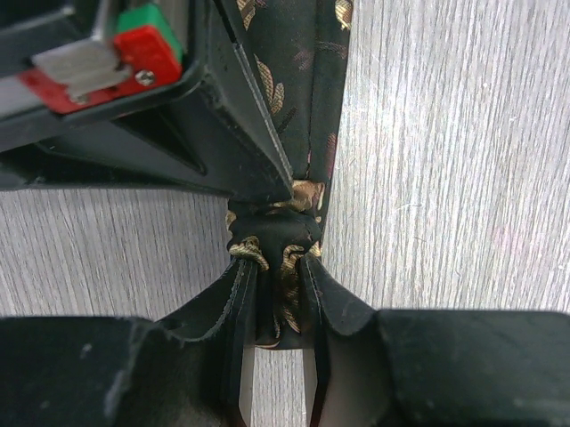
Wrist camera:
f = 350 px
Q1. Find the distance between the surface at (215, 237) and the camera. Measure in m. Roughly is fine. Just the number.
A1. 0.15

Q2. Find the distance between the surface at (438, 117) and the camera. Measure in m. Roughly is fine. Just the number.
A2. 0.14

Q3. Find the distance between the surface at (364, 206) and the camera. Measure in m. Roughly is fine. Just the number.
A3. 0.15

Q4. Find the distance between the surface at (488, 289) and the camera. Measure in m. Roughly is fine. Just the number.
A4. 0.16

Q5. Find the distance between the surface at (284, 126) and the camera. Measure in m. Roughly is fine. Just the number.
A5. 0.13

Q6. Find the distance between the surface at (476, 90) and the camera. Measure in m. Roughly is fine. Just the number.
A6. 0.14

